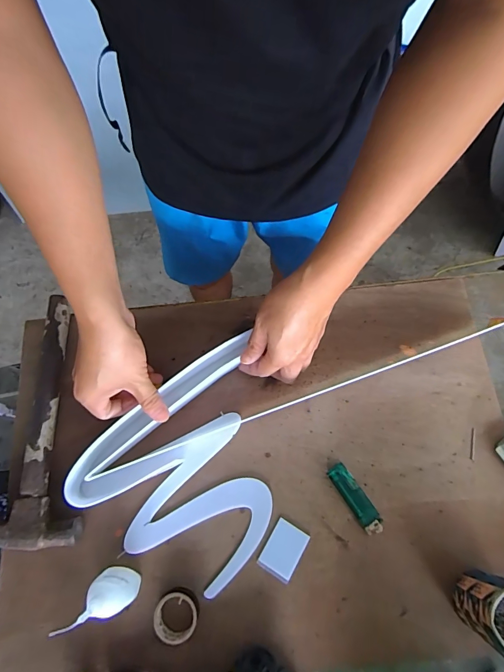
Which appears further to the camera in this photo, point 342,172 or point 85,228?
point 342,172

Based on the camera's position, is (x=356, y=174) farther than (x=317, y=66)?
Yes

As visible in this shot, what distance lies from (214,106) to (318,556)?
472 millimetres

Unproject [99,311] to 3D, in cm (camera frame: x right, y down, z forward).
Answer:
(-14.4, -2.4, 35.2)

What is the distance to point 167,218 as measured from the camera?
0.617 meters

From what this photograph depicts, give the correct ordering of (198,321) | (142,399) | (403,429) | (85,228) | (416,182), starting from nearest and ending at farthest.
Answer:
(416,182), (85,228), (142,399), (403,429), (198,321)

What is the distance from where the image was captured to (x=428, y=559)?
410 mm

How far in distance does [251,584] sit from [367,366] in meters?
0.287

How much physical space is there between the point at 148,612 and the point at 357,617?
22.3 centimetres

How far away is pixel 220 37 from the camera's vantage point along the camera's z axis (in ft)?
0.834

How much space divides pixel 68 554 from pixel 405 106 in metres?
0.548

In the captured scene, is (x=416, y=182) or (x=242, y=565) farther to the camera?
(x=242, y=565)

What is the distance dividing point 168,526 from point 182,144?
443 mm

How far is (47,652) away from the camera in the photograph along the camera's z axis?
385 mm

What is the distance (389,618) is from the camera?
39.9 centimetres

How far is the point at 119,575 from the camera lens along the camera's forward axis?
38.9 cm

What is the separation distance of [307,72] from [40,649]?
595 millimetres

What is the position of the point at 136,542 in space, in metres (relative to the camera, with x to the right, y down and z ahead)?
(-0.129, 0.231, 0.417)

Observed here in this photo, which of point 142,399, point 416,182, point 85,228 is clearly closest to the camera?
point 416,182

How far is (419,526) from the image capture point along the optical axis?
422mm

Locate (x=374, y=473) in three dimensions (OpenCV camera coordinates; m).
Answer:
(0.144, 0.162, 0.438)

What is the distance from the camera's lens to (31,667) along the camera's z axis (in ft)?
1.245

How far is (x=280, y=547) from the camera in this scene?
0.415m
